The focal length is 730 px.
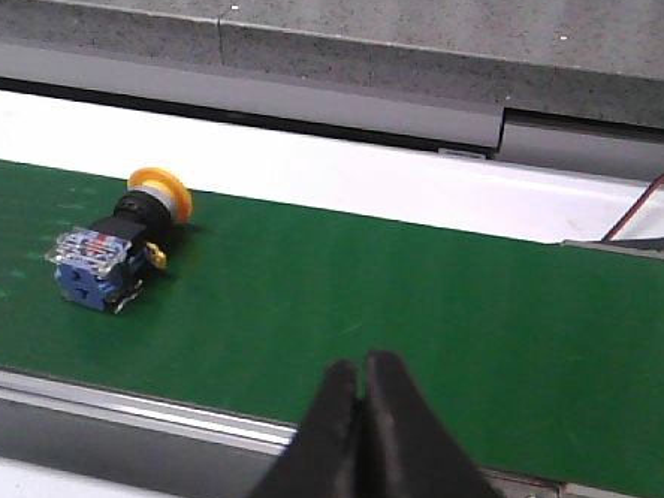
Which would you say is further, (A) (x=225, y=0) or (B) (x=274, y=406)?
(A) (x=225, y=0)

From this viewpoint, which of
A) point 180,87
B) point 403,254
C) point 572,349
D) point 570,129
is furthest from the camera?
point 180,87

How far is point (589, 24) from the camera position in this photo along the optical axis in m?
0.572

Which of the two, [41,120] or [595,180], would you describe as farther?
[41,120]

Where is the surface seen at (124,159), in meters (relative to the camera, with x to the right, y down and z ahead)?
(-0.165, -0.072, 0.591)

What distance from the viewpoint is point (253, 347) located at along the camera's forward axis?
0.349 metres

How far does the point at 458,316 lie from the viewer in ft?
1.195

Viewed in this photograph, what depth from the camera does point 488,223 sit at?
52.9 cm

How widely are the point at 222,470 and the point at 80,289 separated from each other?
0.109 m

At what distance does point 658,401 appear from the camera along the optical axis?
325 millimetres

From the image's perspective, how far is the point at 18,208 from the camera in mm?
429

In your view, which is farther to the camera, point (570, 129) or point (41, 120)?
point (41, 120)

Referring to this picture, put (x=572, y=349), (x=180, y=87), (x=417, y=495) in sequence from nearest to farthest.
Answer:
(x=417, y=495)
(x=572, y=349)
(x=180, y=87)

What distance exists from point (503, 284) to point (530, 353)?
47 mm

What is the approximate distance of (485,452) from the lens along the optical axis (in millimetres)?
306

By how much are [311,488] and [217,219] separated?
35.2 cm

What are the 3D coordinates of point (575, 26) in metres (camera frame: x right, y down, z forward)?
(0.191, -0.175, 0.569)

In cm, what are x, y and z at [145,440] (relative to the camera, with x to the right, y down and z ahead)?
(-8.4, 8.7, 34.5)

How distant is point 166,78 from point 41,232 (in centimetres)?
25.1

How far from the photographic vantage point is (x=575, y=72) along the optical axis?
1.692ft

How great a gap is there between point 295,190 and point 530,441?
0.301 m

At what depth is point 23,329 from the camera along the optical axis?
0.358 m

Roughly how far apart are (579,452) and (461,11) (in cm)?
39.6
